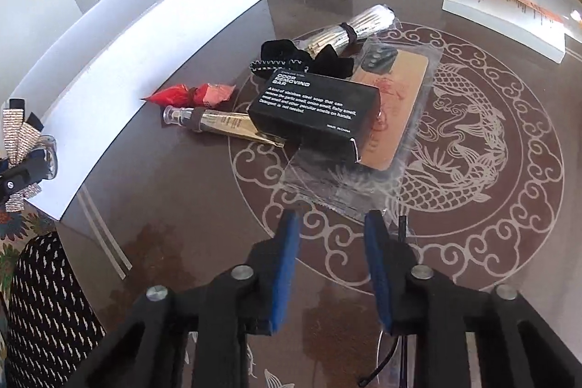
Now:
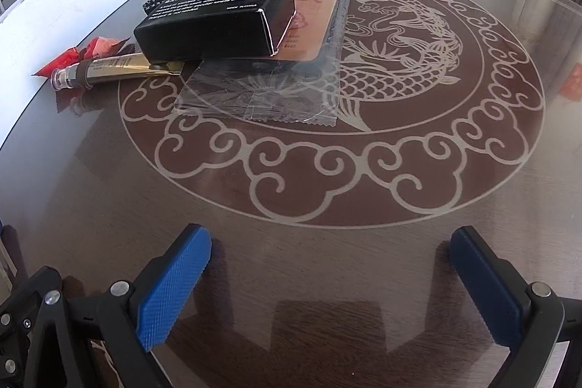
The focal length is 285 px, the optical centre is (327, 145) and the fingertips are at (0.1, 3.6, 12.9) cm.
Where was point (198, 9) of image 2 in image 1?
[303, 113]
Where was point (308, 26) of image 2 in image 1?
[387, 130]
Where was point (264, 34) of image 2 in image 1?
[354, 152]
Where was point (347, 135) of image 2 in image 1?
[394, 235]
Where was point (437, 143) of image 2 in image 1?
[451, 252]
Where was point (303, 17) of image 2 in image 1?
[386, 117]
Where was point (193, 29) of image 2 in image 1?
[300, 130]
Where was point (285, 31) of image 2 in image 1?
[370, 133]
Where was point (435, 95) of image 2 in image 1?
[465, 211]
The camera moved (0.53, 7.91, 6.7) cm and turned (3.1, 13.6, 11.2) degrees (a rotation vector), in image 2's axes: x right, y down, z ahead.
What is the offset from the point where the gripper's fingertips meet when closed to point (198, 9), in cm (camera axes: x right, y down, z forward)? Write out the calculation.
Same point in image 1: (303, 113)
Lens distortion: too large to triangulate
Estimated depth ≈ 14.5 cm
Right of the camera ≈ -7.8 cm
Down from the camera ≈ -8.2 cm
From the fingertips = (right, down, depth) - fingertips = (-7.8, -8.2, 14.5) - (0.1, 3.6, 12.9) = (-7.9, -11.8, 1.6) cm
Between the fingers? no
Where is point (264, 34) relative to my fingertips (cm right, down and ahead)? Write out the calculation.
Same point in image 1: (354, 152)
Lens distortion: small
Without the rotation = (354, 152) rotated by (-3.1, -13.6, -11.2) degrees = (289, 169)
Parallax in y = 169 - 34 = 135 px
Pixels from centre = 169 - 145 = 24 px
Depth = (focal length · move down - pixels from centre · move ahead) / parallax = (285 · 7.91 - 24 · 6.7) / 135 = (2254.35 - 160.8) / 135 = 2093.55 / 135 = 15.5 cm
Right of the camera ≈ -3.7 cm
Down from the camera ≈ -6.5 cm
From the fingertips = (right, down, depth) - fingertips = (-3.7, -6.5, 15.5) - (0.1, 3.6, 12.9) = (-3.8, -10.1, 2.6) cm
Between the fingers? no
